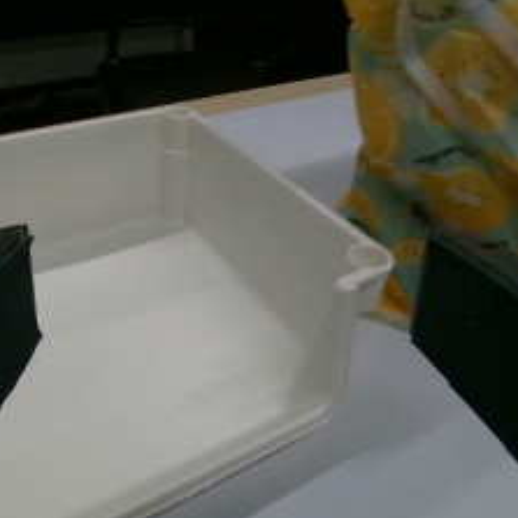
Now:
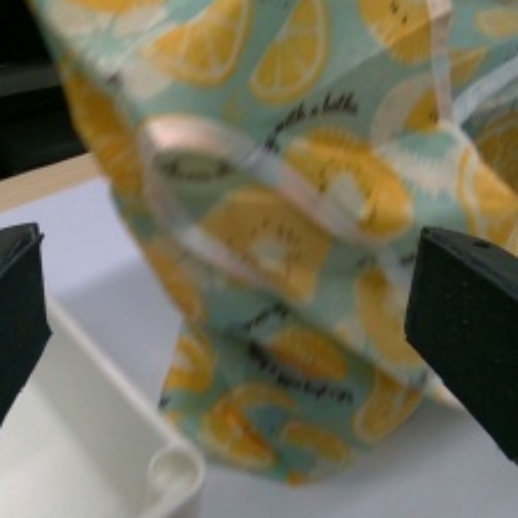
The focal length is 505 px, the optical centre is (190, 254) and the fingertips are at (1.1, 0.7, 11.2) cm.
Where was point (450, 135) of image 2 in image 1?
out of view
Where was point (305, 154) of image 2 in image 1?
[515, 5]
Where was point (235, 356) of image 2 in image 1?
[400, 214]
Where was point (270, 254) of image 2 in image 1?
[473, 87]
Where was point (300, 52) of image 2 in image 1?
out of view
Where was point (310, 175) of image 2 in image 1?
[517, 22]
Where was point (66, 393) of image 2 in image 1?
[240, 233]
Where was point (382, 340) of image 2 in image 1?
out of view
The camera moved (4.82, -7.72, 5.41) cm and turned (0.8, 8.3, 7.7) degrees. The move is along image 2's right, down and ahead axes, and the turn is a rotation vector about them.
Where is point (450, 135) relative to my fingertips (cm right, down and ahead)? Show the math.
Same point in image 1: out of view, so can't triangulate
Depth ≈ 15.3 cm
Right of the camera = (x - centre x) * depth / focal length = (450 - 190) * 15.3 / 505 = 7.9 cm
Down from the camera = (y - centre y) * depth / focal length = (135 - 254) * 15.3 / 505 = -3.6 cm
Offset = (right, down, depth) - fingertips = (7.9, -3.6, 15.3) - (1.1, 0.7, 11.2) = (6.8, -4.3, 4.1) cm
Between the fingers? no
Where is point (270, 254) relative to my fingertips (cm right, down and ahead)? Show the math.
Same point in image 1: (473, 87)
Lens distortion: small
With the camera's turn undone = (473, 87) rotated by (-0.8, -8.3, -7.7) degrees = (361, 76)
Parallax in y = 76 - 254 = -178 px
Pixels from centre = 76 - 254 = -178 px
Depth = (focal length * move down - pixels from centre * move ahead) / parallax = (505 * (-7.72) - (-178) * 5.41) / (-178) = (-3898.6 - (-962.98)) / (-178) = -2935.62 / (-178) = 16.5 cm
Right of the camera = (x - centre x) * depth / focal length = (270 - 190) * 16.5 / 505 = 2.6 cm
Down from the camera = (y - centre y) * depth / focal length = (254 - 254) * 16.5 / 505 = 0.0 cm
Offset = (right, down, depth) - fingertips = (2.6, 0.0, 16.5) - (1.1, 0.7, 11.2) = (1.5, -0.7, 5.3) cm
Between the fingers? no
